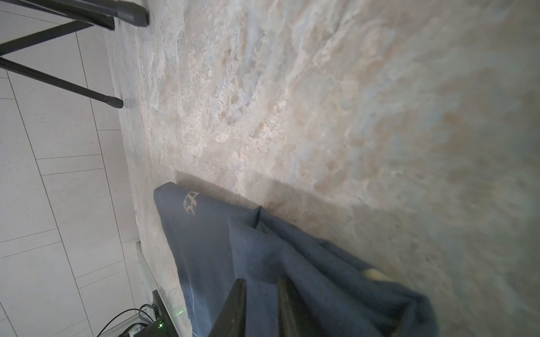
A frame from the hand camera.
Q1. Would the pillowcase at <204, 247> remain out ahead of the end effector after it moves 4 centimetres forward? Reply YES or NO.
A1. YES.

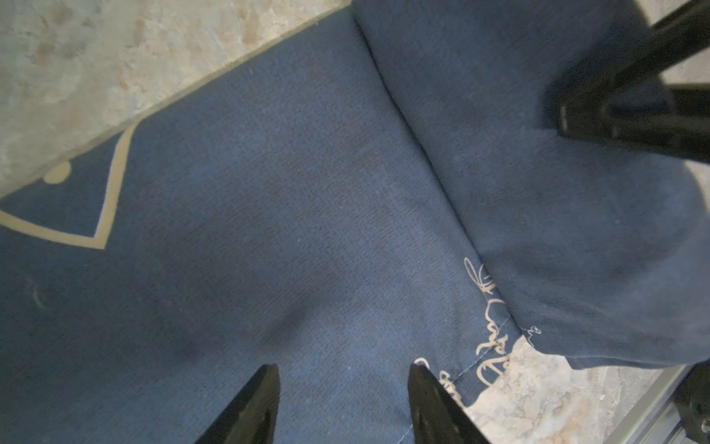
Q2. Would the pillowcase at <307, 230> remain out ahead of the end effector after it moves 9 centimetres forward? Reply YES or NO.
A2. NO.

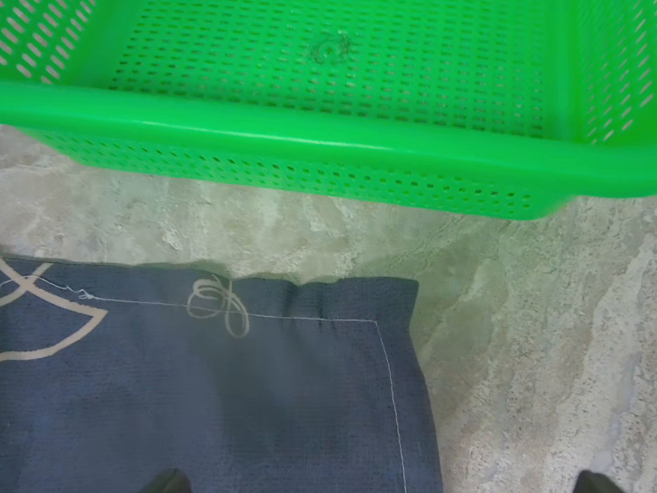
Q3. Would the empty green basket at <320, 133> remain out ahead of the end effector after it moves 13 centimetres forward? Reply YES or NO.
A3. NO.

